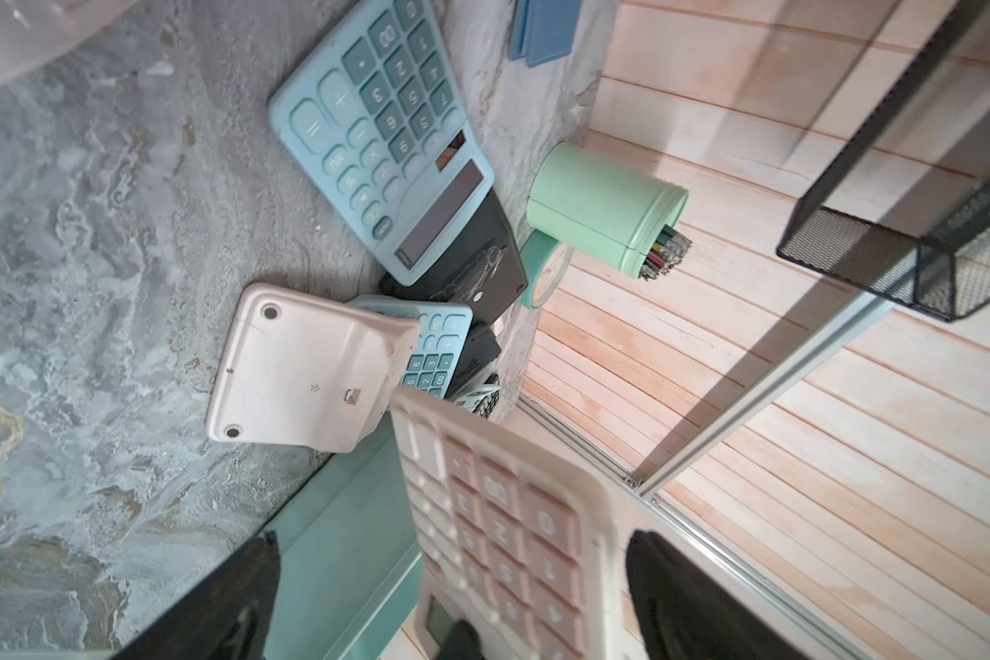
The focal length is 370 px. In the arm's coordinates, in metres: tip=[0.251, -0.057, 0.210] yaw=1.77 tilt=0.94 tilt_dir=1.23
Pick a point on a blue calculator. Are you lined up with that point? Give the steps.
Blue calculator: at (364, 113)
Where the gripper would land, going straight down: (136, 228)
Gap right in the image ≈ 0.128 m
Gap up in the image ≈ 0.014 m
Image right, in the arm's axes = (cos(yaw), sin(yaw)) = (cos(1.77), sin(1.77)) = (-0.198, 0.980)
Image up, in the arm's axes = (-sin(yaw), cos(yaw)) = (-0.980, -0.198)
Move = gap right * image right + gap up * image up = 0.128 * (-0.198, 0.980) + 0.014 * (-0.980, -0.198) = (-0.039, 0.123) m
Target = tip + move = (0.251, -0.057) + (-0.039, 0.123) = (0.212, 0.066) m
Distance to move = sqrt((-0.039)^2 + 0.123^2) = 0.129 m
Lined up (within 0.02 m)? 0.129 >= 0.02, so no
